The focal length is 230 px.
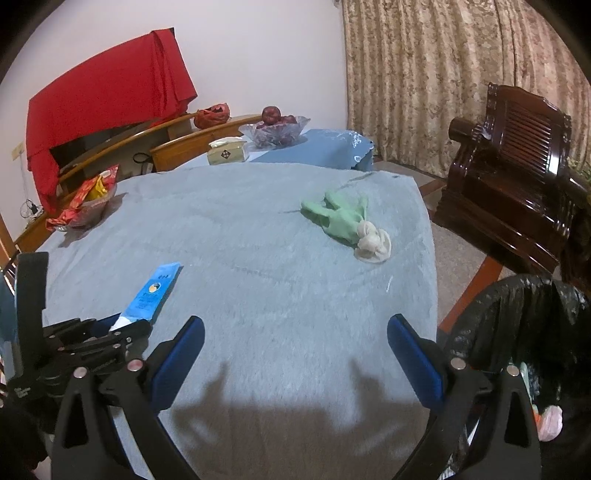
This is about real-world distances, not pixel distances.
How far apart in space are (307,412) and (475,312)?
161 millimetres

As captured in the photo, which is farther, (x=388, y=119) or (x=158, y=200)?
(x=388, y=119)

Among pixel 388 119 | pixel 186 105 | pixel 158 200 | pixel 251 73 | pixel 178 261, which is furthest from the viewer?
pixel 388 119

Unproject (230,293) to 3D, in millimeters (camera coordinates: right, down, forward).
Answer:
(-71, 45, 235)

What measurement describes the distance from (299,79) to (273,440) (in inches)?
92.42

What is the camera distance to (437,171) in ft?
5.57

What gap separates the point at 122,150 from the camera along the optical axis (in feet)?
3.74

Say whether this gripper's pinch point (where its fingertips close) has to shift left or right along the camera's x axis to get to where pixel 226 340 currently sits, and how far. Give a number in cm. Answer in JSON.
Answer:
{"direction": "left", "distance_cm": 6.4}

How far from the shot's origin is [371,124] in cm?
202.2

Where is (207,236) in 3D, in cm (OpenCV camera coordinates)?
(-13.4, -2.3, 32.8)

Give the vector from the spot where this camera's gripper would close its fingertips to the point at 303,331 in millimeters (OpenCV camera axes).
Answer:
(6, 33, 62)

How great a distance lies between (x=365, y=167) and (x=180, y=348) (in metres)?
1.04

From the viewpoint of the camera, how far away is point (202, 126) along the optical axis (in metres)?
1.25

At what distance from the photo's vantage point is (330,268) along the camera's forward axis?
0.25 m

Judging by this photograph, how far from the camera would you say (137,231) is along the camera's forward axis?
382 millimetres

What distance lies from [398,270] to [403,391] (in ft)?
0.41

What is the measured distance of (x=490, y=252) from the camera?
894 millimetres

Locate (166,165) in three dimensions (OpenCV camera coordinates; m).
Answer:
(-0.765, -0.511, 1.120)

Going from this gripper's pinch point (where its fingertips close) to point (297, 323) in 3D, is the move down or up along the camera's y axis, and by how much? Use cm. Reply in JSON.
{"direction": "down", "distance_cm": 2.8}

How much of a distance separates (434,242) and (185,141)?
4.937 ft

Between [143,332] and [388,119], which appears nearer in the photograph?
[143,332]

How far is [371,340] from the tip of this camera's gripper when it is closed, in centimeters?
8.1

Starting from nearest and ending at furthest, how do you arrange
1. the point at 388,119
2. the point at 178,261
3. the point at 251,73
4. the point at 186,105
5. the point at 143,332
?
the point at 143,332 < the point at 178,261 < the point at 186,105 < the point at 251,73 < the point at 388,119

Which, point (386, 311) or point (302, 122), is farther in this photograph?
point (302, 122)

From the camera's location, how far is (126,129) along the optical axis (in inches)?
38.71

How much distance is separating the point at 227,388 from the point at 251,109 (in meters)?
2.00

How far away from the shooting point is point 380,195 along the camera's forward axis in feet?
1.19
